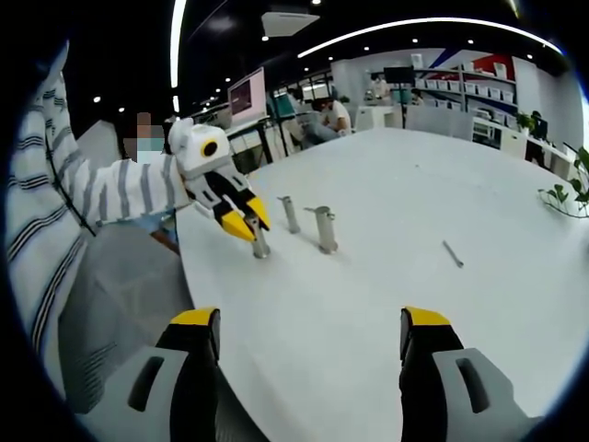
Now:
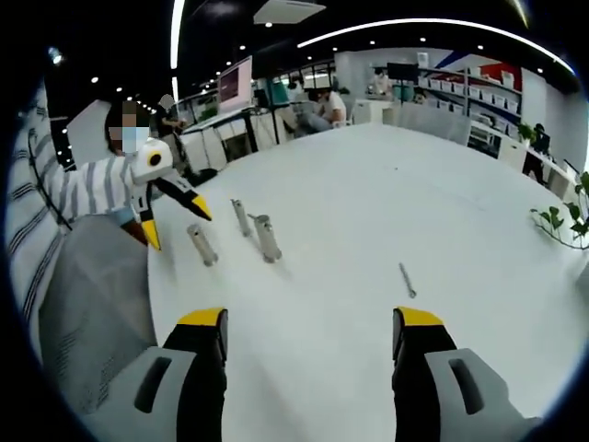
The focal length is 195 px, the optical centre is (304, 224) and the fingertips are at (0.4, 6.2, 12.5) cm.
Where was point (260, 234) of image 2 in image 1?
[320, 225]
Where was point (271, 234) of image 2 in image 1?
[330, 225]
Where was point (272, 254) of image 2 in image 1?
[329, 246]
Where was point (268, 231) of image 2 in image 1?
[330, 221]
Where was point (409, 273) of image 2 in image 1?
[452, 248]
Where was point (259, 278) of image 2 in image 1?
[318, 268]
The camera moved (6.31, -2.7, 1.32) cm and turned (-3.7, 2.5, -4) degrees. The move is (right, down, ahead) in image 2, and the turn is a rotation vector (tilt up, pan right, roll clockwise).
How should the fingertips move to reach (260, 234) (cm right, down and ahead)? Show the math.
Match in image 1: (320, 225)
Lens distortion: small
Corrected for the turn = (320, 225) rotated by (3.7, -2.5, 4) degrees = (312, 213)
Parallax in x = 312 − 260 = 52 px
Pixels from centre = 312 − 304 = 8 px
Depth = (focal length × move right − pixels from centre × move ahead) / parallax = (195 × 6.31 − 8 × 1.32) / 52 = (1230.45 − 10.56) / 52 = 1219.89 / 52 = 23.5 cm
Right of the camera = (x − centre x) × depth / focal length = (260 − 304) × 23.5 / 195 = -5.3 cm
Down from the camera = (y − centre y) × depth / focal length = (234 − 224) × 23.5 / 195 = 1.2 cm
From the fingertips = (right, down, depth) − fingertips = (-5.3, 1.2, 23.5) − (0.4, 6.2, 12.5) = (-5.7, -5.0, 11.0) cm
Would the fingertips close on that exact spot? no
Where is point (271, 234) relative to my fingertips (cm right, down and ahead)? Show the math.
Match in image 1: (330, 225)
Lens distortion: small
Corrected for the turn = (330, 225) rotated by (3.7, -2.5, 4) degrees = (322, 214)
Parallax in x = 322 − 271 = 51 px
Pixels from centre = 322 − 304 = 18 px
Depth = (focal length × move right − pixels from centre × move ahead) / parallax = (195 × 6.31 − 18 × 1.32) / 51 = (1230.45 − 23.76) / 51 = 1206.69 / 51 = 23.7 cm
Right of the camera = (x − centre x) × depth / focal length = (271 − 304) × 23.7 / 195 = -4.0 cm
Down from the camera = (y − centre y) × depth / focal length = (234 − 224) × 23.7 / 195 = 1.2 cm
From the fingertips = (right, down, depth) − fingertips = (-4.0, 1.2, 23.7) − (0.4, 6.2, 12.5) = (-4.4, -5.0, 11.2) cm
Would the fingertips close on that exact spot? no
